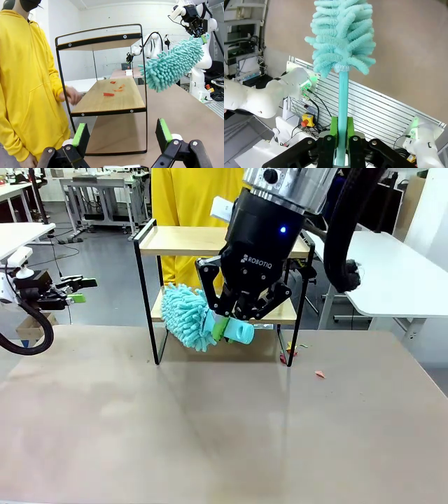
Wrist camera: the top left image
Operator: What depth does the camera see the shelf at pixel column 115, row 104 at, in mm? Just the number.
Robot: 343
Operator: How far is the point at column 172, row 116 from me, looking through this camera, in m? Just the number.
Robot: 0.531
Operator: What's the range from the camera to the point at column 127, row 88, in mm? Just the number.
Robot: 477
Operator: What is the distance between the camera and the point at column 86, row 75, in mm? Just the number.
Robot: 3609
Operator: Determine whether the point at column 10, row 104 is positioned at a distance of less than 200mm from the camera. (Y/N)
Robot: N
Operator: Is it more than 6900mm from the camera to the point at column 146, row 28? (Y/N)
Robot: N
